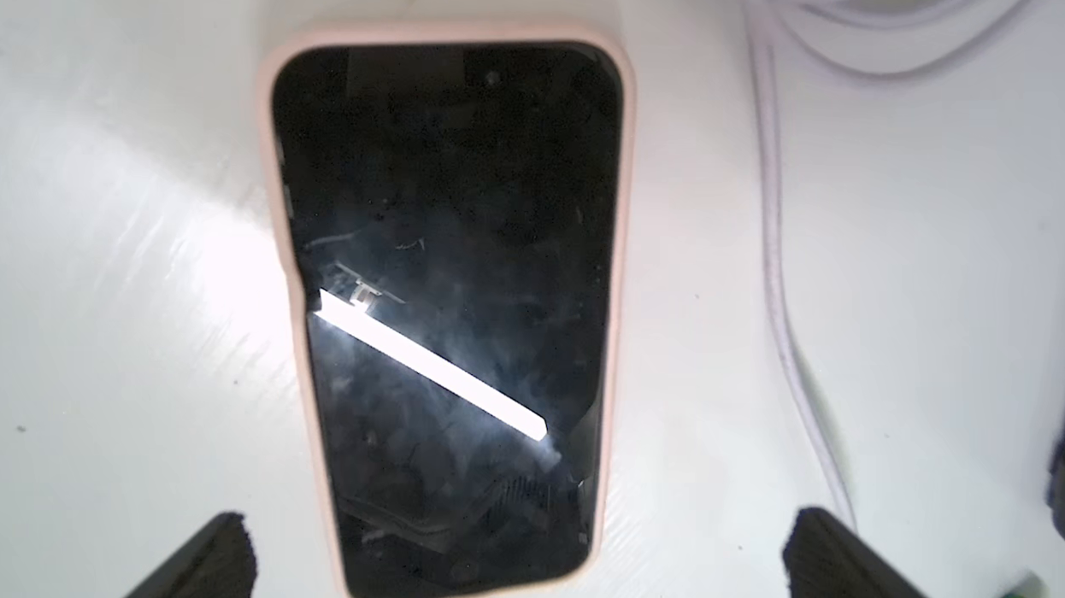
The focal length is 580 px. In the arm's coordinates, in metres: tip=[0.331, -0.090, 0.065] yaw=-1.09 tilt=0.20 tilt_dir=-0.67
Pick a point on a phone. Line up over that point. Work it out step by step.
Phone: at (448, 322)
Spot straight below the gripper: (486, 360)
Gap right in the picture ~ -0.009 m
Gap up in the picture ~ 0.011 m
Picture right, in the arm's axes = (cos(yaw), sin(yaw)) = (cos(-1.09), sin(-1.09)) = (0.462, -0.887)
Picture up, in the arm's axes = (-sin(yaw), cos(yaw)) = (0.887, 0.462)
Move = gap right * picture right + gap up * picture up = -0.009 * (0.462, -0.887) + 0.011 * (0.887, 0.462) = (0.006, 0.013) m
New position = tip + move = (0.331, -0.090) + (0.006, 0.013) = (0.337, -0.077) m
Distance to move = sqrt(0.006**2 + 0.013**2) = 0.014 m
Lined up before the move (within 0.02 m)? 0.014 < 0.02, so yes
